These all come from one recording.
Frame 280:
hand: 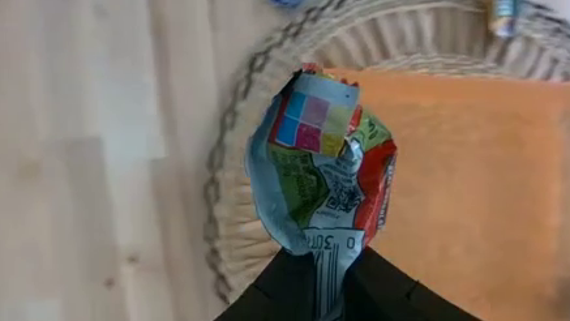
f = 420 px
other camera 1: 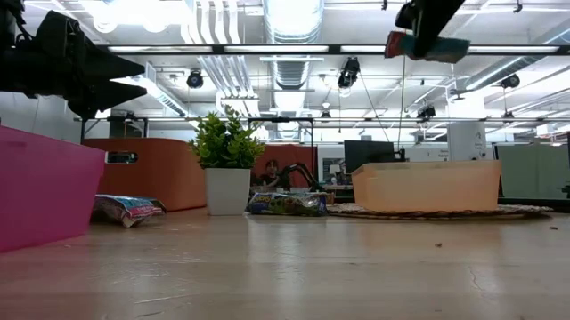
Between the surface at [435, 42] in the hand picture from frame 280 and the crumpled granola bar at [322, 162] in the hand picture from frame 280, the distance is 293 millimetres.
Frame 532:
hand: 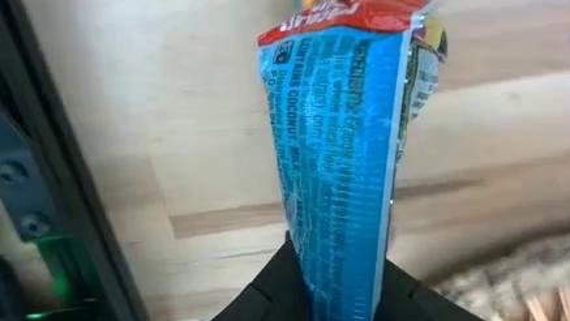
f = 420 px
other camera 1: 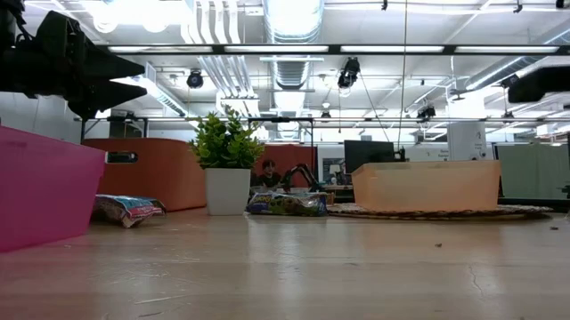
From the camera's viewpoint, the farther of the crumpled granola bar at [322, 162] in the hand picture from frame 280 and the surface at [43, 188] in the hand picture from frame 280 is the surface at [43, 188] in the hand picture from frame 280.
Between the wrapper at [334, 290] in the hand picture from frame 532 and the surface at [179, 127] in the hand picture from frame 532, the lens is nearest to the wrapper at [334, 290] in the hand picture from frame 532.
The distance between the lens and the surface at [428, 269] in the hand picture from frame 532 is 183 millimetres.
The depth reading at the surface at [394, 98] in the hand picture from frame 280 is 334 millimetres.
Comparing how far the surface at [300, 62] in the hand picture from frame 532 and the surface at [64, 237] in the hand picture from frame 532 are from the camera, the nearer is the surface at [300, 62] in the hand picture from frame 532.
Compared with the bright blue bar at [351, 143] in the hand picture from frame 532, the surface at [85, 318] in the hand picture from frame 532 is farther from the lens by 101 millimetres.
